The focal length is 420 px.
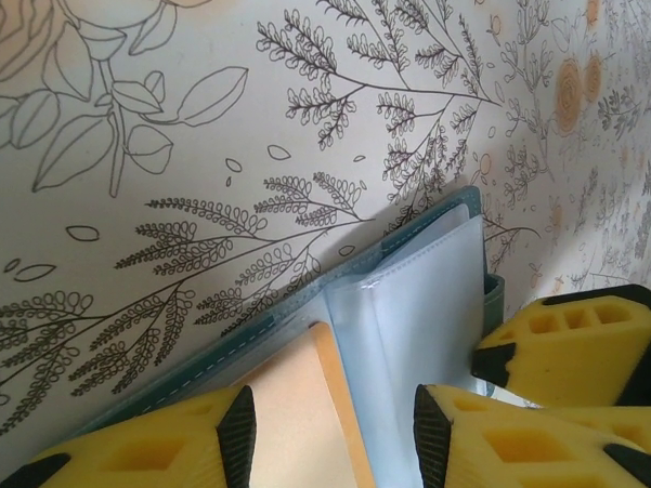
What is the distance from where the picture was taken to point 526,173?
20.6 centimetres

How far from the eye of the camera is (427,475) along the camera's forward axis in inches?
3.34

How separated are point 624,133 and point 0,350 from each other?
38.6cm

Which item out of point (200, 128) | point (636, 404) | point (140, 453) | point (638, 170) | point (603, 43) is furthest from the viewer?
point (638, 170)

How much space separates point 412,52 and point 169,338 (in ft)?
0.366

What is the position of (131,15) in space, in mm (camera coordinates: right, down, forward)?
(-36, -43, 79)

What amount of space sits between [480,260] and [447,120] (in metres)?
0.054

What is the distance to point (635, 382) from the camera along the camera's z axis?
154mm

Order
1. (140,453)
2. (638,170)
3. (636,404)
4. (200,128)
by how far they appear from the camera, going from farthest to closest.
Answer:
(638,170), (636,404), (200,128), (140,453)

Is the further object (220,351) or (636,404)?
(636,404)

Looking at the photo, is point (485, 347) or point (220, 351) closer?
point (220, 351)

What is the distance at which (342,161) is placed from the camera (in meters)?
0.121

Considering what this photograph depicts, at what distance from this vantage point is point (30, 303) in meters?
0.074

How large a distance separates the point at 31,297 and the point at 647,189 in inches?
18.95

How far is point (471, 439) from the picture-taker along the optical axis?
0.064 metres

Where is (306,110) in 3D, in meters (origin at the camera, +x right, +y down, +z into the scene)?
(-0.005, -0.034, 0.109)

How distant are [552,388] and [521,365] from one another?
17 millimetres

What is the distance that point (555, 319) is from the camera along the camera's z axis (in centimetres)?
16.3

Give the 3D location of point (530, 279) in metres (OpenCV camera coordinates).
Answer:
(0.111, 0.019, 0.227)

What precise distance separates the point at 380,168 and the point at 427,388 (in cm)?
7.1

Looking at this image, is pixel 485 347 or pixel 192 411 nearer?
pixel 192 411

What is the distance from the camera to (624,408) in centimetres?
12.3

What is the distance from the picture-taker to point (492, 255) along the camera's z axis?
0.192 m
